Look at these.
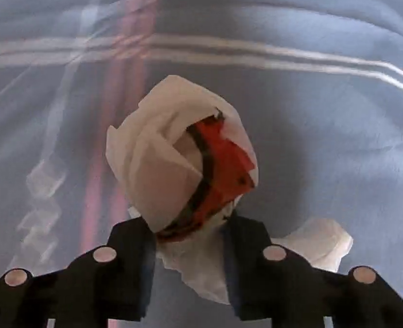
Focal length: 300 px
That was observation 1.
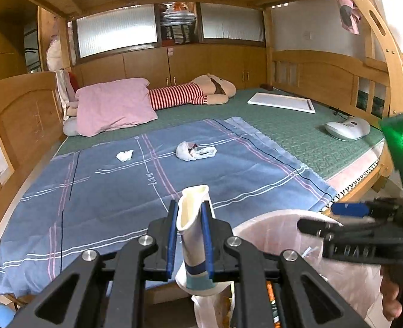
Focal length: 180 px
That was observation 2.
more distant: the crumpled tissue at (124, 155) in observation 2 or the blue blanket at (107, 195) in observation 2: the crumpled tissue
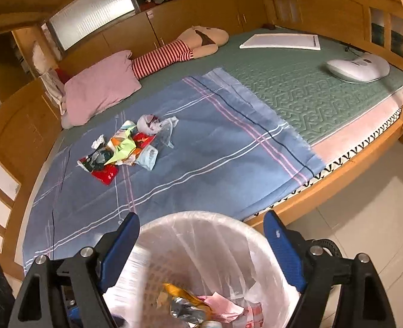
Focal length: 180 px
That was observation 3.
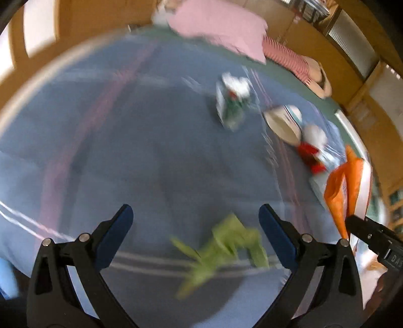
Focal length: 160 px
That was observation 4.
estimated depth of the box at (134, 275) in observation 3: 0.258 m
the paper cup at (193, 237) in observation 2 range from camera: 0.102 m
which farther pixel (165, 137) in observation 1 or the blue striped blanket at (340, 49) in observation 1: the blue striped blanket at (340, 49) in observation 1
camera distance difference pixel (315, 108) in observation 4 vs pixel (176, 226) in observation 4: 0.357 m
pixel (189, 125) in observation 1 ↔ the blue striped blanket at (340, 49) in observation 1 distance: 0.167 m
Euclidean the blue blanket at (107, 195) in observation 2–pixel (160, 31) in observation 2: 1.522 m
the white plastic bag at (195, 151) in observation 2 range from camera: 0.605 m
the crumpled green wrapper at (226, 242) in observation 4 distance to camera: 0.161 m
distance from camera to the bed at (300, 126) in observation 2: 0.847 m
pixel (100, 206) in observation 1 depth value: 0.149 m
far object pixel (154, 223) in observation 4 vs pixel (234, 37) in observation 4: pixel (234, 37) in observation 4
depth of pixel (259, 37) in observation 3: 1.056 m
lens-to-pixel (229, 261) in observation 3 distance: 0.275 m
